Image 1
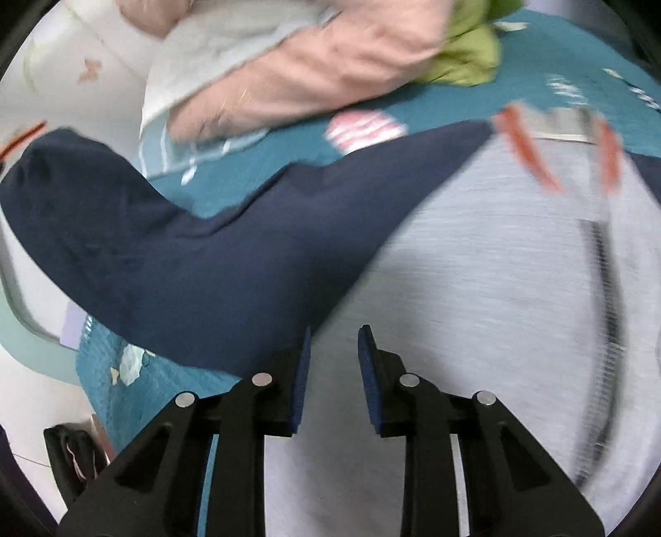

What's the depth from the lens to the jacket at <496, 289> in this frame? Around 13.3 cm
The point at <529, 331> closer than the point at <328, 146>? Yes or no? Yes
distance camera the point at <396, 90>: Around 25.0 cm
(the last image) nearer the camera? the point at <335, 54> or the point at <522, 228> The point at <522, 228>
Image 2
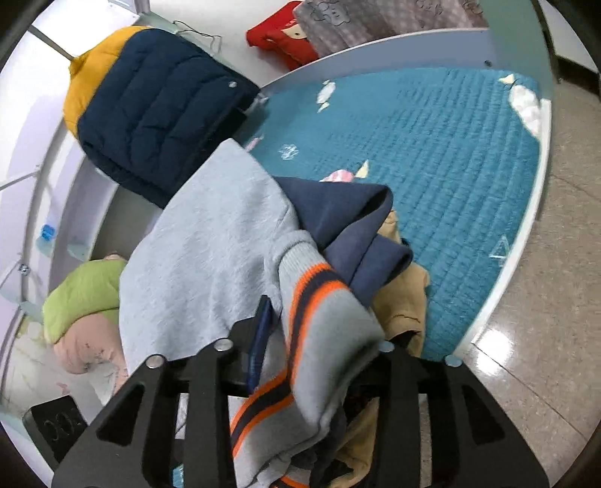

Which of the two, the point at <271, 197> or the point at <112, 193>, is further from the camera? The point at <112, 193>
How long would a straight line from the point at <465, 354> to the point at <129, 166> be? Around 98.8 cm
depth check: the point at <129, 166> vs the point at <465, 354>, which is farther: The point at <129, 166>
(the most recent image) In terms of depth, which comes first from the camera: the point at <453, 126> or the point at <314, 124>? The point at <453, 126>
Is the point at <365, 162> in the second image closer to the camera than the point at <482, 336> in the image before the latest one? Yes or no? No
